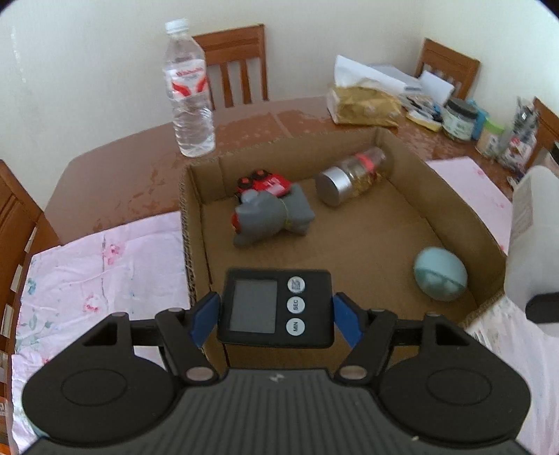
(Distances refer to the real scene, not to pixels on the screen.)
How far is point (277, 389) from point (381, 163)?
0.28 m

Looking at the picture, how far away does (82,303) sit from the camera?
0.736 feet

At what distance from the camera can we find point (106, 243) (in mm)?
276

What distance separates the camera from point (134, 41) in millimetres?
717

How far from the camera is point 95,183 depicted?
0.37 m

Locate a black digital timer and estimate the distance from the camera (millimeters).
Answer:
(259, 305), 146 millimeters

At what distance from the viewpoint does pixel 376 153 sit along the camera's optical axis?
0.28 metres

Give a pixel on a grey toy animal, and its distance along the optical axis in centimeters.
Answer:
(273, 214), 22.4 centimeters

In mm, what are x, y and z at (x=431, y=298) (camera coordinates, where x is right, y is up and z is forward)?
(144, -59, 206)

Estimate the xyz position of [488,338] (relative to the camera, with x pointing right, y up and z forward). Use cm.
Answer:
(21.6, -10.5, 18.3)

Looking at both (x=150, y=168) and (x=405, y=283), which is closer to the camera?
(x=405, y=283)

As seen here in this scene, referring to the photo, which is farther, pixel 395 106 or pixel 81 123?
pixel 81 123

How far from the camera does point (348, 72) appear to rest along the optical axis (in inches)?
15.01

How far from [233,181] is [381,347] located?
0.25 m

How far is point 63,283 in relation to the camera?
0.24 meters

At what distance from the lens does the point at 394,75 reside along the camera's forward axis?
0.98 m

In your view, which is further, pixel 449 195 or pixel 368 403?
pixel 449 195

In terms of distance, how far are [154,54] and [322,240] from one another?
1079 millimetres

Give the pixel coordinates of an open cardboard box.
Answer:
(196, 224)

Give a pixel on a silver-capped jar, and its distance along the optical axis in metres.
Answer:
[353, 177], 0.264 metres

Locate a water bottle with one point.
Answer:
[189,95]

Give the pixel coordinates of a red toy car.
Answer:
(266,184)

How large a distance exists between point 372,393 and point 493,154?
1.895ft
